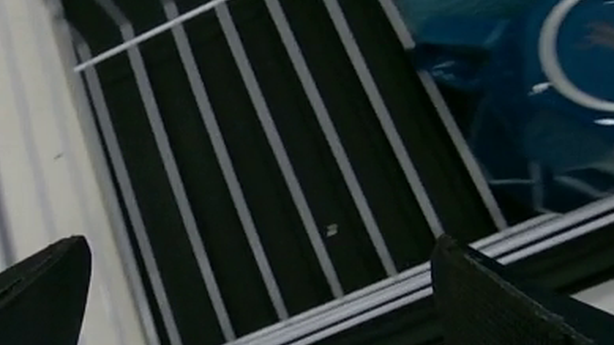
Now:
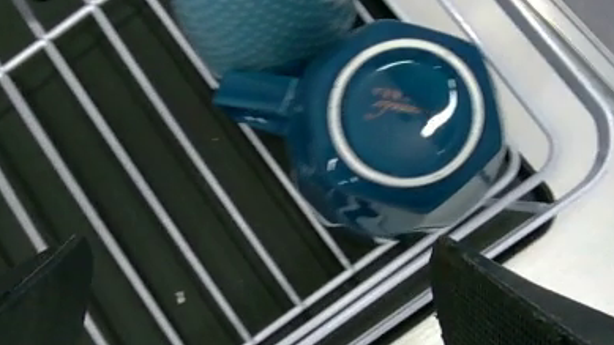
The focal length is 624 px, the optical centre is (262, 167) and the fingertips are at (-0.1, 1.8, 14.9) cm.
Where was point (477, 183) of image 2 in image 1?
out of view
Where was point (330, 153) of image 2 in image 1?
[537, 77]
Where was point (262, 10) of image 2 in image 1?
out of view
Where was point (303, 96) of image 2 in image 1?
[515, 28]
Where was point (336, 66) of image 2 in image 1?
[554, 1]
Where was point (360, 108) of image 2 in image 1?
[573, 37]
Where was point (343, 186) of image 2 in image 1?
[542, 109]
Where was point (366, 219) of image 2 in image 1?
[552, 147]
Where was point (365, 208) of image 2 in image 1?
[556, 134]
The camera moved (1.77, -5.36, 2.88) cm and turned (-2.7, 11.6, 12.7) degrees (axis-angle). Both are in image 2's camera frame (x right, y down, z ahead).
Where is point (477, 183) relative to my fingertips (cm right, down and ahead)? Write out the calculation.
Match in image 1: out of view, so can't triangulate
Depth ≈ 19.7 cm
Right of the camera = (x − centre x) × depth ÷ focal length = (477 − 262) × 19.7 ÷ 624 = 6.8 cm
Down from the camera = (y − centre y) × depth ÷ focal length = (183 − 167) × 19.7 ÷ 624 = 0.5 cm
From the fingertips = (right, down, depth) − fingertips = (6.8, 0.5, 19.7) − (-0.1, 1.8, 14.9) = (6.9, -1.3, 4.8) cm
Between the fingers? no
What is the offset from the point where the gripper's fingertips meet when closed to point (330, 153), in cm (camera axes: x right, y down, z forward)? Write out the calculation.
Match in image 1: (537, 77)
Lens distortion: small
With the camera's turn undone = (537, 77) rotated by (2.7, -11.6, -12.7) degrees = (372, 11)
Disparity in y = 11 − 153 = -142 px
Pixels from centre = 11 − 167 = -156 px
Depth = (focal length × move down − pixels from centre × move ahead) ÷ disparity = (624 × (-5.36) − (-156) × 2.88) ÷ (-142) = (-3344.64 − (-449.28)) ÷ (-142) = -2895.36 ÷ (-142) = 20.4 cm
Right of the camera = (x − centre x) × depth ÷ focal length = (330 − 262) × 20.4 ÷ 624 = 2.2 cm
Down from the camera = (y − centre y) × depth ÷ focal length = (153 − 167) × 20.4 ÷ 624 = -0.5 cm
From the fingertips = (right, down, depth) − fingertips = (2.2, -0.5, 20.4) − (-0.1, 1.8, 14.9) = (2.3, -2.3, 5.5) cm
Between the fingers? no
